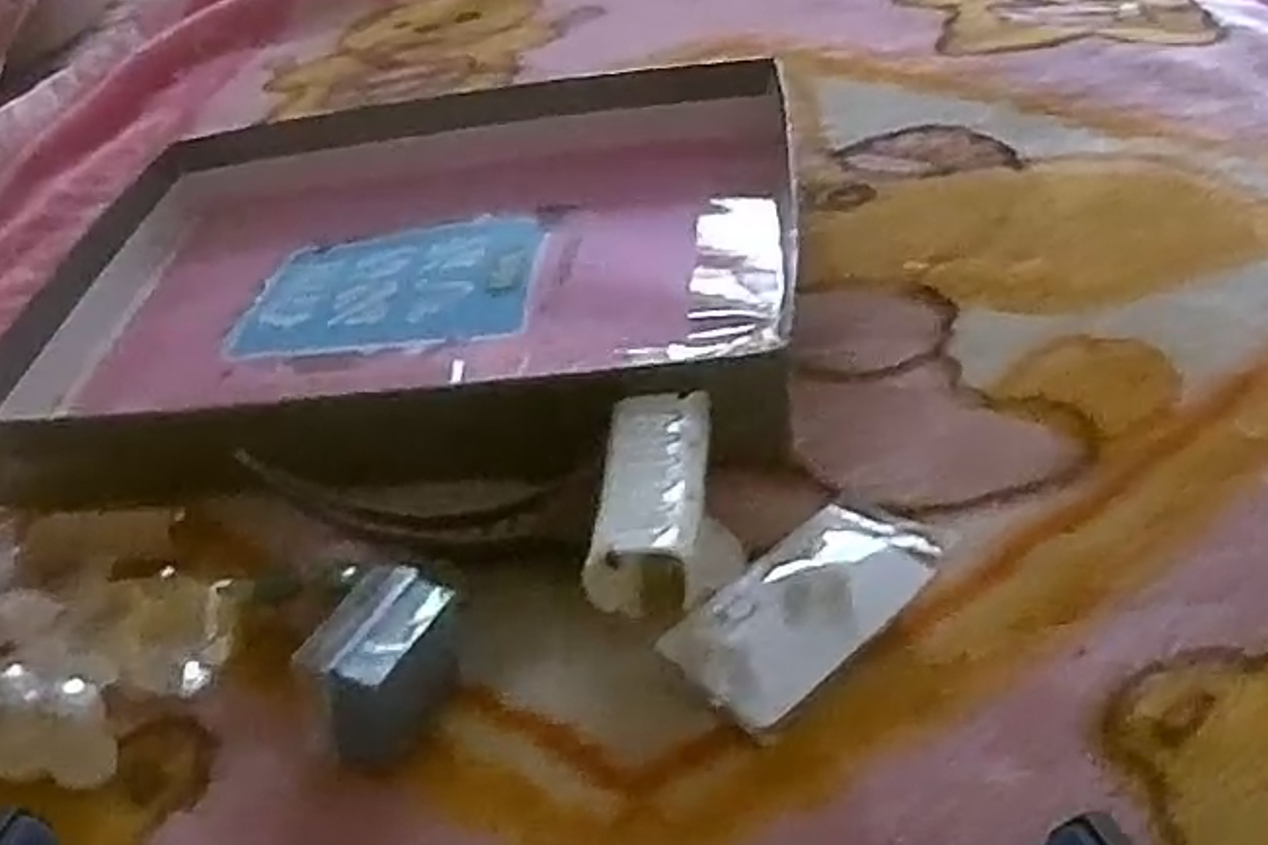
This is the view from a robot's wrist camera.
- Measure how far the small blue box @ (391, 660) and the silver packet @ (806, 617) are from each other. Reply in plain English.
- Going straight from the small blue box @ (391, 660) to the silver packet @ (806, 617) covers 101 mm.
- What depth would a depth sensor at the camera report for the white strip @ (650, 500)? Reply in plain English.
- The range from the camera to the white strip @ (650, 500) is 304 mm.
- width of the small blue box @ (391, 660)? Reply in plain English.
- The small blue box @ (391, 660) is roughly 48 mm across.
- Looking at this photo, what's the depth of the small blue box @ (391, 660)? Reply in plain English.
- The small blue box @ (391, 660) sits 281 mm from the camera.
